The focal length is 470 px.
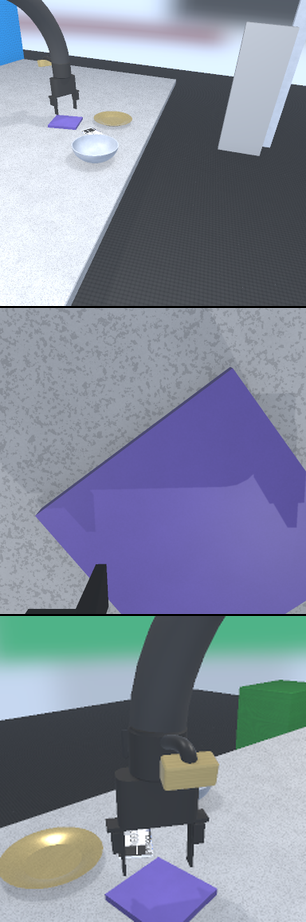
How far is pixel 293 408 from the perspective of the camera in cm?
19.5

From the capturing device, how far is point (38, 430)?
0.669 ft

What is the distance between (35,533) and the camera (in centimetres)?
21.6

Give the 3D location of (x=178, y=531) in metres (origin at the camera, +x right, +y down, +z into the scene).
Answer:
(0.011, 0.031, 0.201)

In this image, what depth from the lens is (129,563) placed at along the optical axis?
20.6 cm

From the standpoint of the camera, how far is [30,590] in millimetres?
223

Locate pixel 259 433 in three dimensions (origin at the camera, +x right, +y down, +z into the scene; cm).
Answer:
(4.4, -1.1, 18.9)

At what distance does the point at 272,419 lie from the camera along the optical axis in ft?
0.647

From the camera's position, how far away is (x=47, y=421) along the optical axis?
20.3cm

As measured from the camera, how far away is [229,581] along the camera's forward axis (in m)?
0.206

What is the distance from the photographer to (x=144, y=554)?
0.205m

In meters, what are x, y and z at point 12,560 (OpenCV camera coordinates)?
(-0.065, 0.046, 0.220)
